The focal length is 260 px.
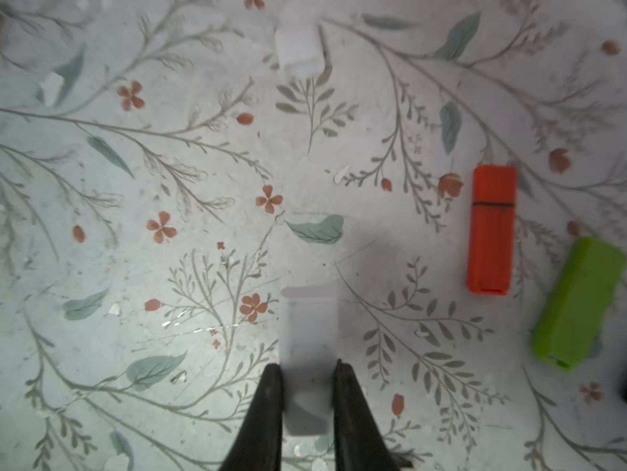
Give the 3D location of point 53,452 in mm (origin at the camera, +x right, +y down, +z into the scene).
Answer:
(-131, 101, 131)

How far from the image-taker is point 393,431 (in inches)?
5.17

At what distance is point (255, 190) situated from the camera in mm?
128

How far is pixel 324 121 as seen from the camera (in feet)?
0.419

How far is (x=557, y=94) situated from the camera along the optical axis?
128mm

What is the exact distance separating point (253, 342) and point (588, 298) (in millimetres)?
155

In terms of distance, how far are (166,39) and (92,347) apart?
147mm

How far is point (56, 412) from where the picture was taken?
0.130 metres

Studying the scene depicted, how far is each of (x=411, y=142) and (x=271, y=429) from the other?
122mm

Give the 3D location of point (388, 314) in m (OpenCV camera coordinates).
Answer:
(0.037, 0.036, 0.130)

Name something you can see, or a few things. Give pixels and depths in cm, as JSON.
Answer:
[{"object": "frosted white drive", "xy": [307, 326], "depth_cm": 8.8}, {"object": "orange drive", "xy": [491, 230], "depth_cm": 12.2}, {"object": "green drive", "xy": [578, 303], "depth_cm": 12.1}]

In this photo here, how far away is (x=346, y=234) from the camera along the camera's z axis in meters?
0.129

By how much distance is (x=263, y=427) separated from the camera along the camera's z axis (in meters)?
0.067

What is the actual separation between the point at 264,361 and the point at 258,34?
150 mm

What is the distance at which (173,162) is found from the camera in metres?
0.128
